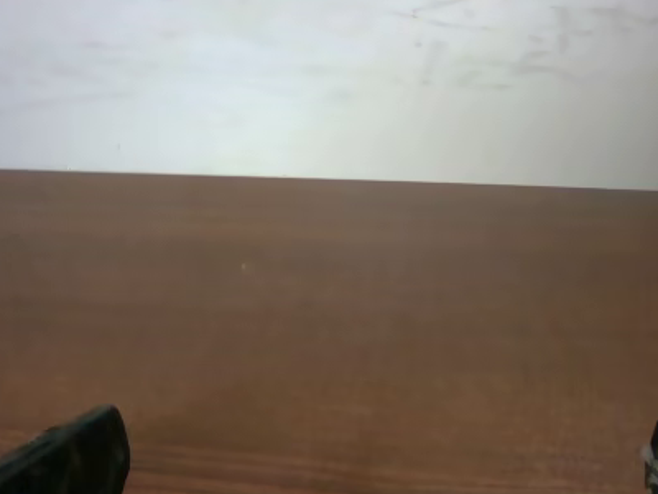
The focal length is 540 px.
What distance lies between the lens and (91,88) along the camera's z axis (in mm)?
625

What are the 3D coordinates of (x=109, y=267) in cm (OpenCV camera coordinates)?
(-18.7, 1.8, 48.4)

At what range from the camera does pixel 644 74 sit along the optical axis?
52.1cm

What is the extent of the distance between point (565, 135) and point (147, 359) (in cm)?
47.1

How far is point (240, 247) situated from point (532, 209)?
0.302 metres

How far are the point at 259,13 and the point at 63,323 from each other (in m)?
0.349

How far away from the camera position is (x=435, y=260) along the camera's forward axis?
1.543ft

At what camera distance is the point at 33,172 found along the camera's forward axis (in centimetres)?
68.4

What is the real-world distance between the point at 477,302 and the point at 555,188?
0.840 ft

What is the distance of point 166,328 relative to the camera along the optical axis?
15.94 inches

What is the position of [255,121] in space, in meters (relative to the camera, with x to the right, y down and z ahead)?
(-0.080, -0.141, 0.614)

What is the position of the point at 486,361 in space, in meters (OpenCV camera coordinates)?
(0.107, 0.078, 0.353)

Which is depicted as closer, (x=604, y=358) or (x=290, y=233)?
(x=604, y=358)

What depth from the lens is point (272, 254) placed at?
49.2cm

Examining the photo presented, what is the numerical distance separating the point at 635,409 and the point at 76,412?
0.341 metres

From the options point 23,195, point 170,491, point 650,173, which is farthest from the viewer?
point 23,195

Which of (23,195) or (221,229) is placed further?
(23,195)

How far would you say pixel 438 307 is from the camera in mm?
411

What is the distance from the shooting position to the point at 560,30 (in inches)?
20.26

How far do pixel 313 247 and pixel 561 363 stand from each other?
0.791ft

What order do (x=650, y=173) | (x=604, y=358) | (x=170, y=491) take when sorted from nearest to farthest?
(x=170, y=491)
(x=604, y=358)
(x=650, y=173)

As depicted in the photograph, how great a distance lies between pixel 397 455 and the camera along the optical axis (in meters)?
0.293

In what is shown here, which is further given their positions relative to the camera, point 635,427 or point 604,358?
point 604,358
